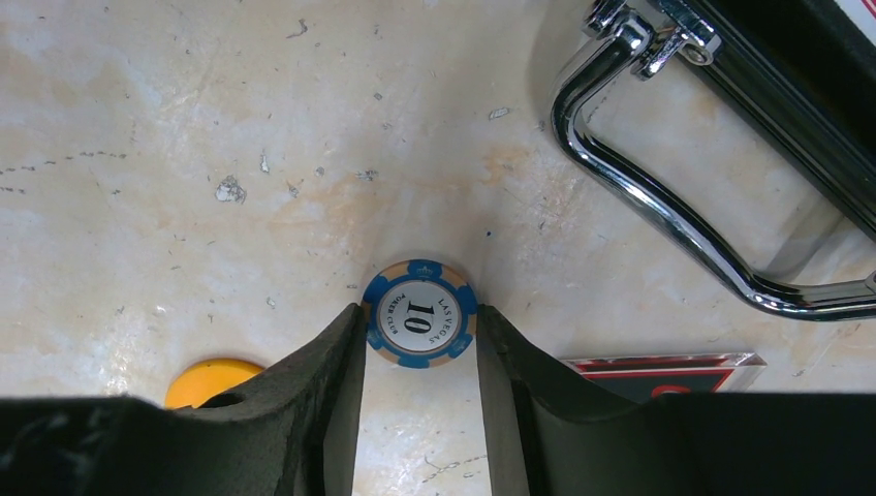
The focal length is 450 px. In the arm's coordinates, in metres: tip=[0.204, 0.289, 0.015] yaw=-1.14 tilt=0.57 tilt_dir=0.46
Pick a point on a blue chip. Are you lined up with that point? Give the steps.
Blue chip: at (417, 300)
Where the gripper would land: (426, 312)
Offset right in the picture ≈ -0.003 m
Offset up in the picture ≈ 0.006 m
Picture right, in the arm's axes = (cos(yaw), sin(yaw)) = (cos(-1.14), sin(-1.14)) = (0.418, -0.909)
Picture up, in the arm's axes = (-sin(yaw), cos(yaw)) = (0.909, 0.418)
Move = offset right * picture right + offset up * picture up = -0.003 * (0.418, -0.909) + 0.006 * (0.909, 0.418) = (0.004, 0.005) m
Target = tip + move = (0.204, 0.289) + (0.004, 0.005) = (0.208, 0.294) m
Length of the move = sqrt(0.004^2 + 0.005^2) = 0.006 m
Lined up (within 0.02 m)? 0.006 < 0.02, so yes
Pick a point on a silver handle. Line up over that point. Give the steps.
Silver handle: at (622, 51)
Where the gripper would land: (426, 312)
Offset right in the picture ≈ 0.042 m
Offset up in the picture ≈ 0.077 m
Picture right, in the arm's axes = (cos(yaw), sin(yaw)) = (cos(-1.14), sin(-1.14)) = (0.418, -0.909)
Picture up, in the arm's axes = (-sin(yaw), cos(yaw)) = (0.909, 0.418)
Move = offset right * picture right + offset up * picture up = 0.042 * (0.418, -0.909) + 0.077 * (0.909, 0.418) = (0.088, -0.006) m
Target = tip + move = (0.204, 0.289) + (0.088, -0.006) = (0.292, 0.283) m
Length of the move = sqrt(0.088^2 + (-0.006)^2) = 0.088 m
Already lined up (within 0.02 m)? 0.088 >= 0.02, so no
